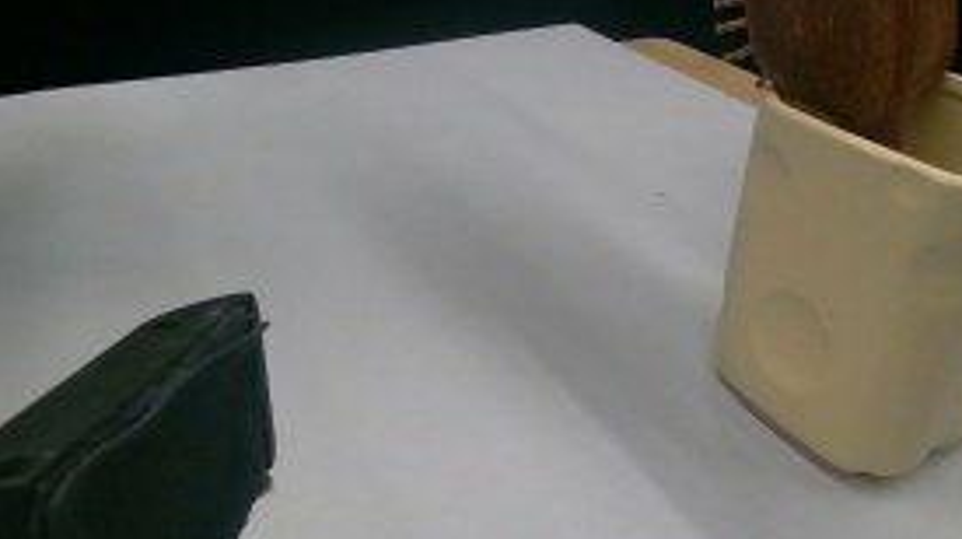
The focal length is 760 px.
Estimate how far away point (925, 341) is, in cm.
20.7
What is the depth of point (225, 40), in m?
0.67
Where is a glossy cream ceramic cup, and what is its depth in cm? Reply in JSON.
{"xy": [893, 243], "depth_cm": 19.8}
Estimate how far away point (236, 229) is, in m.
0.36
